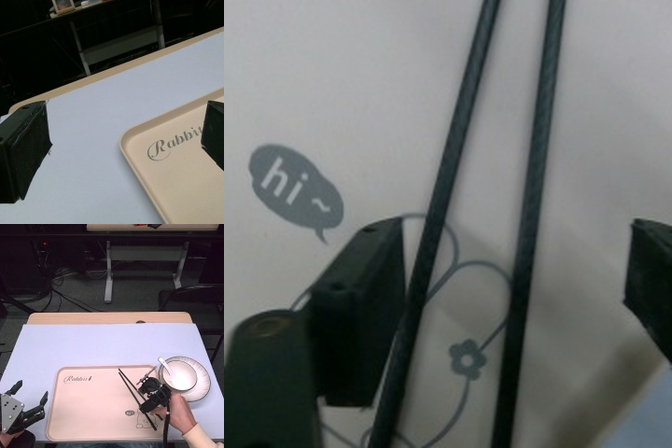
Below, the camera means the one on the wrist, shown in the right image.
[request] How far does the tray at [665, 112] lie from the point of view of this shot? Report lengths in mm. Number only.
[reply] 114
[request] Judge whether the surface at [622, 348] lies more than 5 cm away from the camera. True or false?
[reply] True
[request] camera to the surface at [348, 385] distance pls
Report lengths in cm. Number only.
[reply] 7.1
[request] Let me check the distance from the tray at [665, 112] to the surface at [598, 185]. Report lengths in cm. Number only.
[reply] 2.9
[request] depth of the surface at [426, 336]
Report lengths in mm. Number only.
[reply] 123
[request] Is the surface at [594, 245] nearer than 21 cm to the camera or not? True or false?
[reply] True
